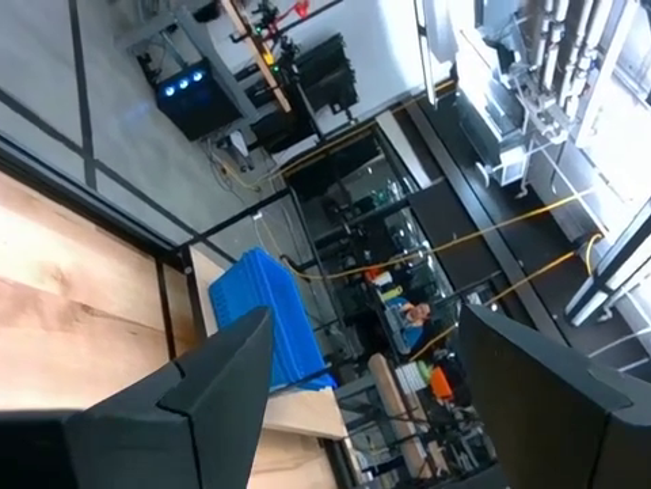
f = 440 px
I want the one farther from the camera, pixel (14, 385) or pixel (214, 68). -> pixel (214, 68)
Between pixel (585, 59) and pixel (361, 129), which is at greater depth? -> pixel (361, 129)
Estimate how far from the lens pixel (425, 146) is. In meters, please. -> about 4.89 meters
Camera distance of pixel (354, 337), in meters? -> about 4.50 meters
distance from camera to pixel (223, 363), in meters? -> about 0.07 meters
